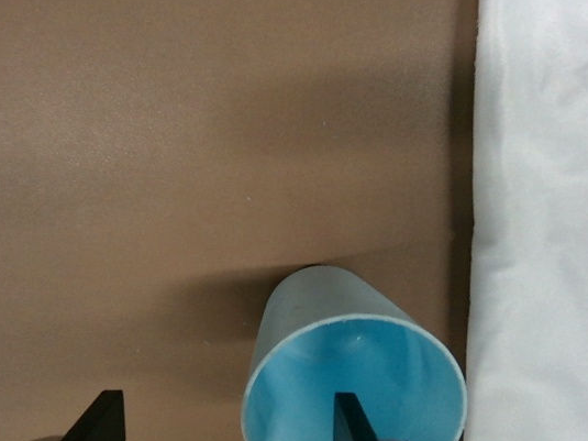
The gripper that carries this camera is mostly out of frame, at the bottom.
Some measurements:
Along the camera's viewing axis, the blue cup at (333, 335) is 22 cm out.
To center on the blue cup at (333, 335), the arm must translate right.
